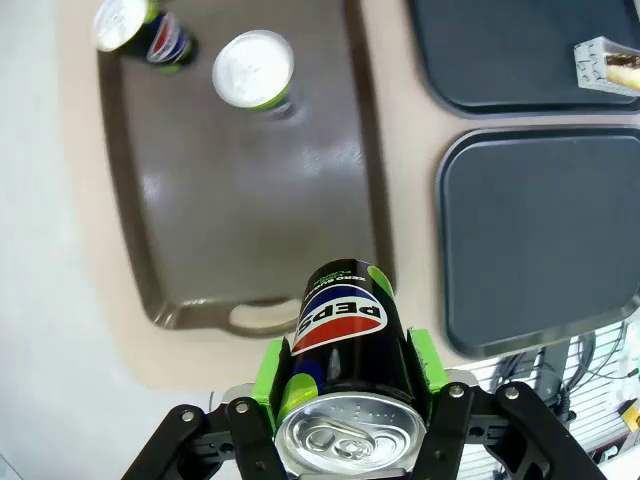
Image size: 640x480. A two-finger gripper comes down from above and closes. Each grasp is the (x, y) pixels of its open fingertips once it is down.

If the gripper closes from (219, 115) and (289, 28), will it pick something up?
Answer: Yes

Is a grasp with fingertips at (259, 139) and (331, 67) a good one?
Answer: No

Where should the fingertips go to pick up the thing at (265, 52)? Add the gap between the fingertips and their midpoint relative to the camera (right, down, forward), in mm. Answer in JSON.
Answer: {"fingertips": [[228, 114], [294, 39]], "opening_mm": 77, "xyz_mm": [-45, -127, 251]}

